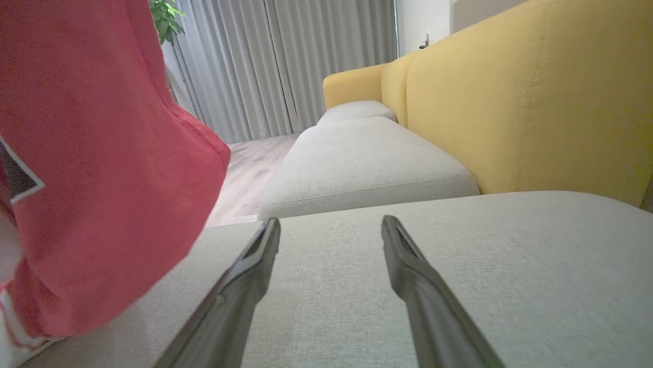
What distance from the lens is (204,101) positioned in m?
3.56

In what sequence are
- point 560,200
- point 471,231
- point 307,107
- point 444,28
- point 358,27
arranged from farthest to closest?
point 307,107 → point 358,27 → point 444,28 → point 560,200 → point 471,231

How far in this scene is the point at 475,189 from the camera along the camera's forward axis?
0.60 m

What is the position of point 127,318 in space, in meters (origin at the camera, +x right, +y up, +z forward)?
(-0.216, -0.124, 0.265)

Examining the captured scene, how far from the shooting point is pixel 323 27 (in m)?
3.08

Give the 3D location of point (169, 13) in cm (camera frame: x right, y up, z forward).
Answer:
(-166.9, 201.8, 256.8)

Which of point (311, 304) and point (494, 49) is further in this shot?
point (494, 49)

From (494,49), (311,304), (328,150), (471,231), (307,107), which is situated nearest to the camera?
(311,304)

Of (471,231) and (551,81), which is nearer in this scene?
(471,231)

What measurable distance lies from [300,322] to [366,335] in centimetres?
5.9

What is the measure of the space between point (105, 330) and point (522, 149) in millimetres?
709

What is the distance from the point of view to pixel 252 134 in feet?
12.18

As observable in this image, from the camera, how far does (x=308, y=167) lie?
734 millimetres

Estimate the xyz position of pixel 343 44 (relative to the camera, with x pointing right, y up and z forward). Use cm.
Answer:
(20.4, 200.9, 313.9)

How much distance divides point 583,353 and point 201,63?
421.5cm

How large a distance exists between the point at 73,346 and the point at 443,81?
1.03 meters

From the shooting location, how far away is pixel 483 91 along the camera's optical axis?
569 mm

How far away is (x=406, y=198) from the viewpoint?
1.922 feet

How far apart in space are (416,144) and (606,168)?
1.419 feet

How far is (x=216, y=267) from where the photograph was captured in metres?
0.32

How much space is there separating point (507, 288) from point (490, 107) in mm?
478

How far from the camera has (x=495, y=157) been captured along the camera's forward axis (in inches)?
21.83

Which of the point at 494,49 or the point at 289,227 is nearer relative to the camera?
the point at 289,227
